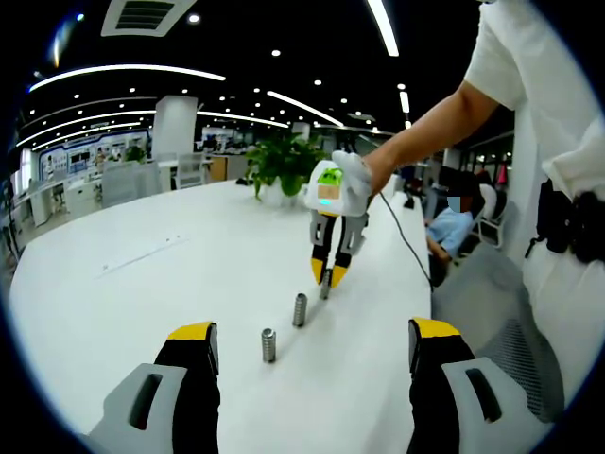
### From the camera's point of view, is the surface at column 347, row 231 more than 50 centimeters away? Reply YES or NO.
NO.

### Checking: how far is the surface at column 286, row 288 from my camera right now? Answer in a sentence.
It's roughly 35.5 centimeters from the lens.

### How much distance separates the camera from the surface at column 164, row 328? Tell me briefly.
21.0 centimeters or so.

